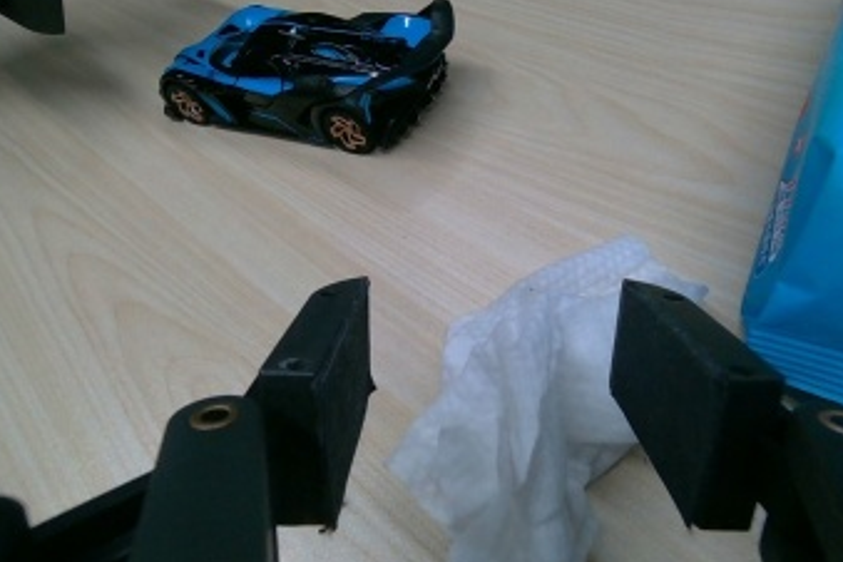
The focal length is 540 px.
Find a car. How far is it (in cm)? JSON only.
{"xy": [304, 75], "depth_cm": 22.2}
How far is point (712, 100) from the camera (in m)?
0.213
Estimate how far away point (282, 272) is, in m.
0.192
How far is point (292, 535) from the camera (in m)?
0.136
